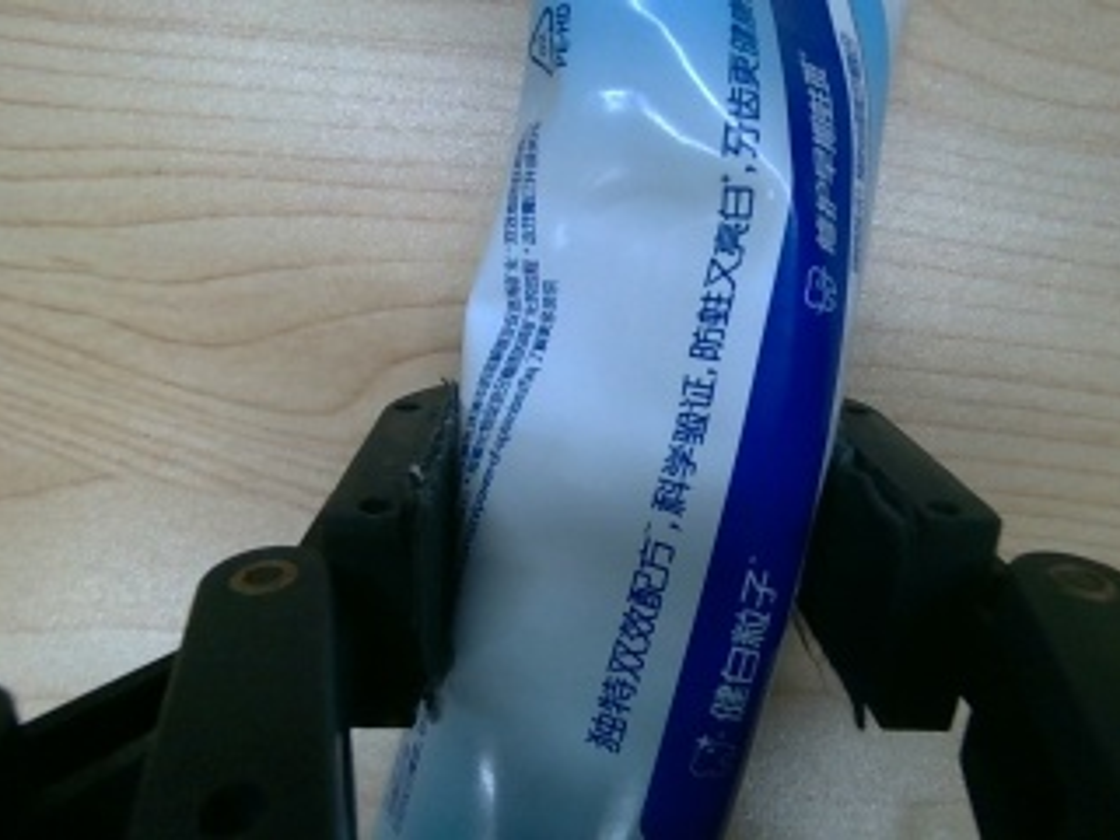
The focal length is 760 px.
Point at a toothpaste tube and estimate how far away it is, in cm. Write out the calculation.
Location: (663, 292)
Endpoints: (462, 386), (827, 451)
Size in the image = √((827 − 462)² + (451 − 386)²) = 371 px
Actual size ≈ 3.7 cm
Depth = focal length × actual size ÷ size in the image = 760 × 3.7 ÷ 371 = 7.6 cm
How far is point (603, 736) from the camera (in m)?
0.072
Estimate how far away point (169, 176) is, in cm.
11.3
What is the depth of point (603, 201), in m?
0.074
